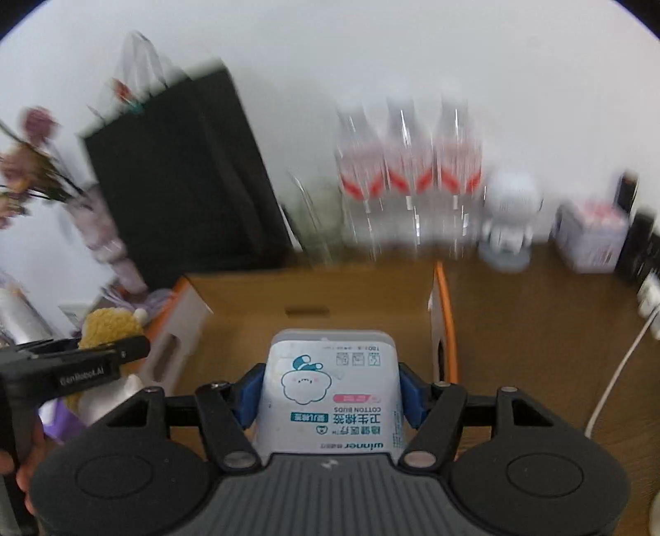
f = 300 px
Say the depth of the white cotton bud box at [330, 388]. (in centimeters)
about 11.2 centimeters
Say the depth of the spot at pixel [571, 398]. (in centimeters)
about 23.1 centimeters
Say the depth of the brown table at [536, 313]. (in centimeters)
about 31.6 centimeters
Say the depth of the spot at pixel [506, 105]. (in centimeters)
about 27.6 centimeters
Say the depth of the spot at pixel [356, 152]. (in centimeters)
about 34.5 centimeters
Say the depth of the spot at pixel [93, 165]. (in centimeters)
about 31.9 centimeters
